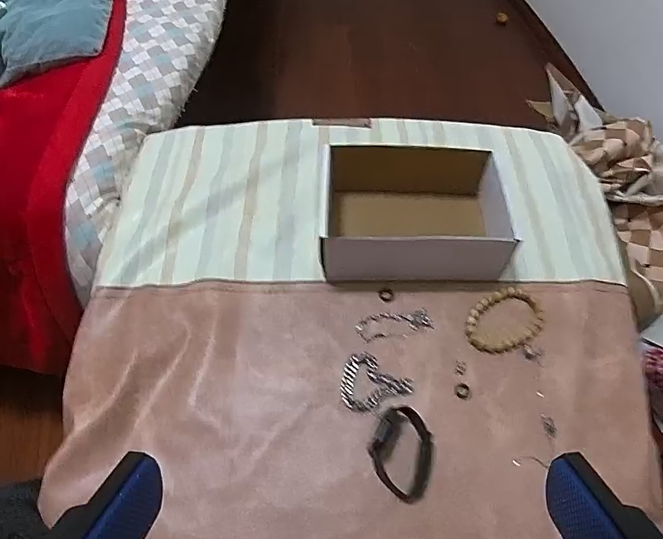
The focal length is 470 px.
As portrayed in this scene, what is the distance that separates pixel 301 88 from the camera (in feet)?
4.36

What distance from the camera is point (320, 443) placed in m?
0.37

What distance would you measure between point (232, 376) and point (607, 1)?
1424mm

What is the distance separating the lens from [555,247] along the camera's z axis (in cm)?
47.2

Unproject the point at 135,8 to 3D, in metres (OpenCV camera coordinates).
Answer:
(-0.372, -0.503, 0.735)

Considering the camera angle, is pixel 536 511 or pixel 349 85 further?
pixel 349 85

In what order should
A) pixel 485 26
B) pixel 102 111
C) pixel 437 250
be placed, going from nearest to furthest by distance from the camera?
1. pixel 437 250
2. pixel 102 111
3. pixel 485 26

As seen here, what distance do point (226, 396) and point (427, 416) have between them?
0.17 meters

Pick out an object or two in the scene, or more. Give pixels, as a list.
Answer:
- black band bracelet [402,452]

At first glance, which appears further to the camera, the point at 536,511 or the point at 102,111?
the point at 102,111

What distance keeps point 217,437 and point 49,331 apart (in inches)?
13.69

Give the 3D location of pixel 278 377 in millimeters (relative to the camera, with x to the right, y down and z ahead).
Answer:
(-47, 94, 401)

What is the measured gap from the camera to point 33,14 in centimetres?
60.7

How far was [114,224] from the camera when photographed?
0.50 metres

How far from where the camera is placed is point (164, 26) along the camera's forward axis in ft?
2.36

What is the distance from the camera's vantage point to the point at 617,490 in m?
0.33

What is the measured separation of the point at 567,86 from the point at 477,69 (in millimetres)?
479

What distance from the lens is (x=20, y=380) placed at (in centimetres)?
85.0
